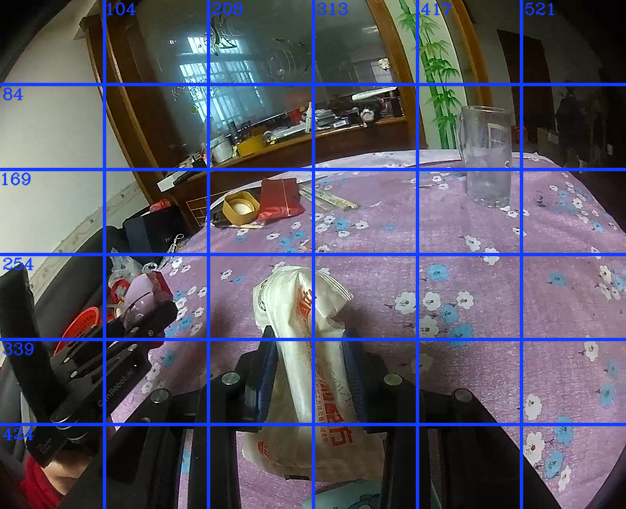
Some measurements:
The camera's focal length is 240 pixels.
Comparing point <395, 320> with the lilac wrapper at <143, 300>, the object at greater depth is point <395, 320>.
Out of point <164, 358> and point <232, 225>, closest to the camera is point <164, 358>.
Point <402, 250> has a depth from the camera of 272 millimeters.
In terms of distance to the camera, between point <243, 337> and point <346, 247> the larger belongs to point <346, 247>.
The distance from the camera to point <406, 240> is 285 millimeters.
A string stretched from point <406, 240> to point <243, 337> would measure 226 millimeters.
